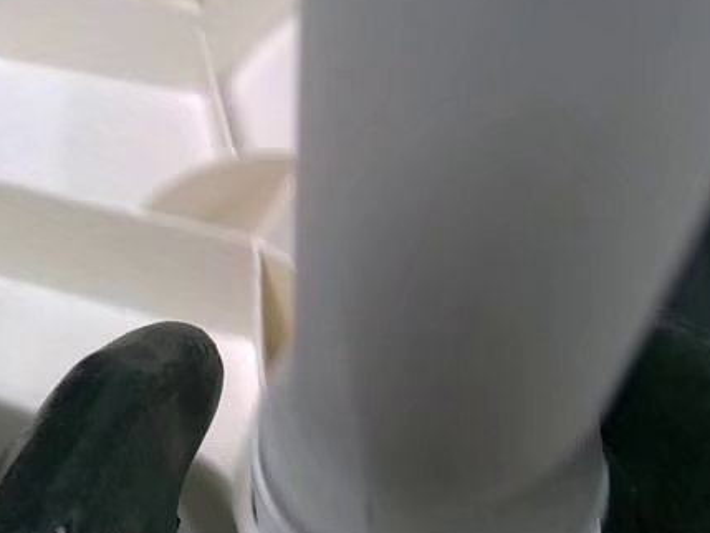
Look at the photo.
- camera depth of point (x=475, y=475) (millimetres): 69
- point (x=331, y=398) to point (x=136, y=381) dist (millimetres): 21
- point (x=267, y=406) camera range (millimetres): 88
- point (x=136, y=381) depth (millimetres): 72
